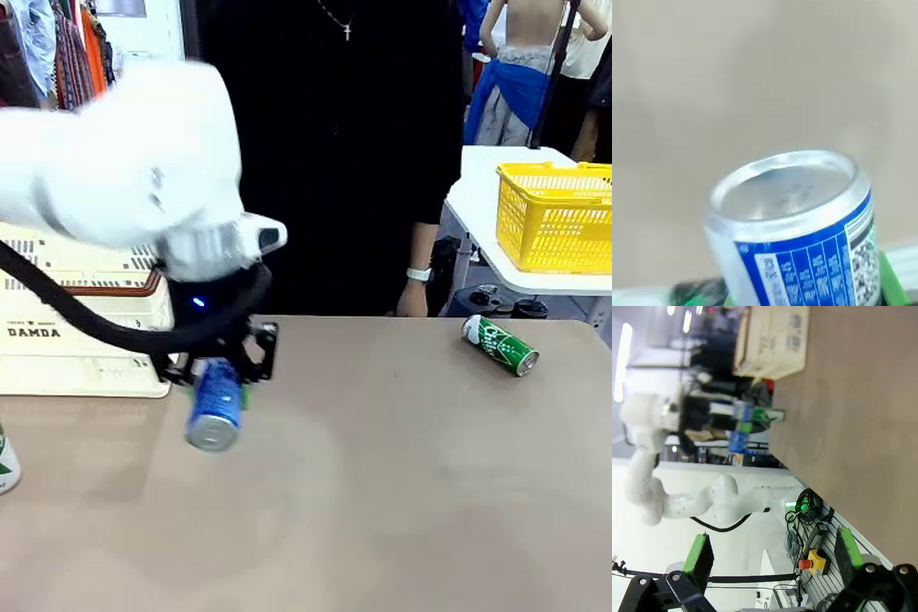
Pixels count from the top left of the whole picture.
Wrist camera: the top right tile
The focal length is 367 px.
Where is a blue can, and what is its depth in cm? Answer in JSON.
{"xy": [802, 264], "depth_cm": 9.3}
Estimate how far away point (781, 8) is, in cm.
27.0
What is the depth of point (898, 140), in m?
0.33
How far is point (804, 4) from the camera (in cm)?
27.0
